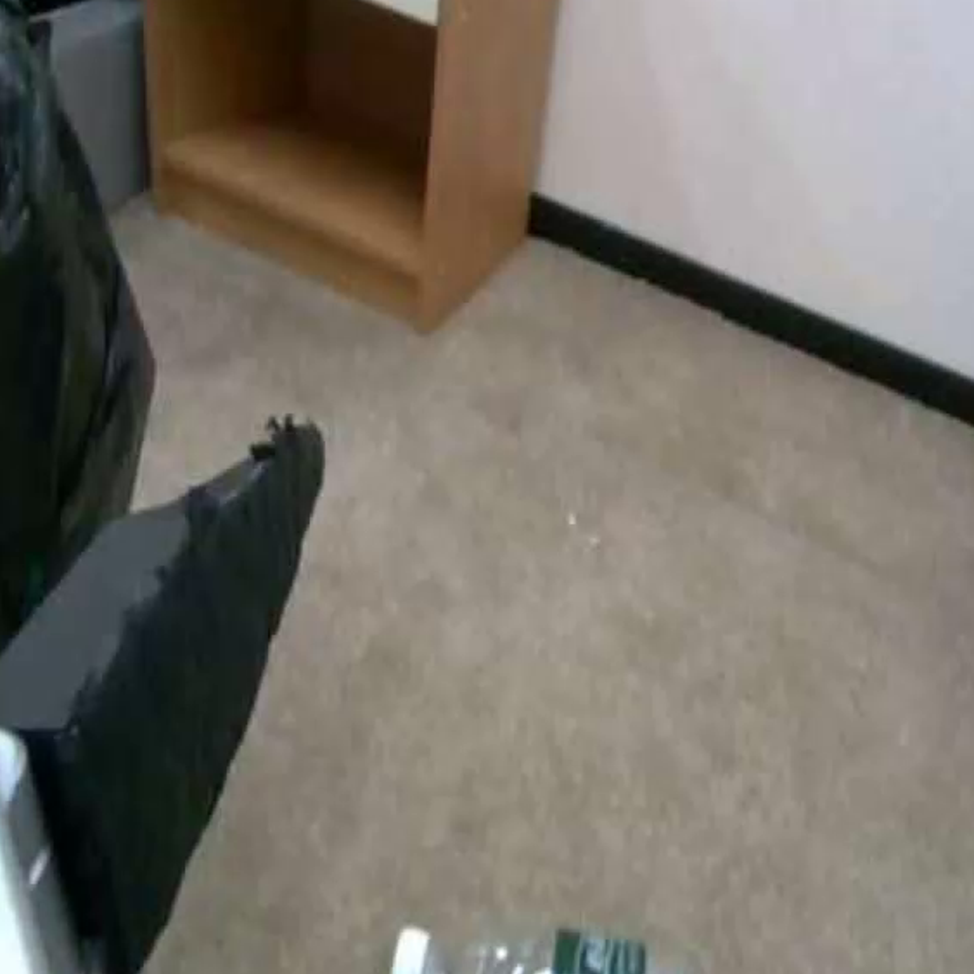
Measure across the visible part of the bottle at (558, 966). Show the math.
True size ≈ 19.1 cm
Endpoints: (393, 963), (686, 970)
Apparent size = sqrt((686 - 393)^2 + (970 - 963)^2) = 293 px
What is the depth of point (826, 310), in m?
1.197
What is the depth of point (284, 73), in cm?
122.9
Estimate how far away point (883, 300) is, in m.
1.168
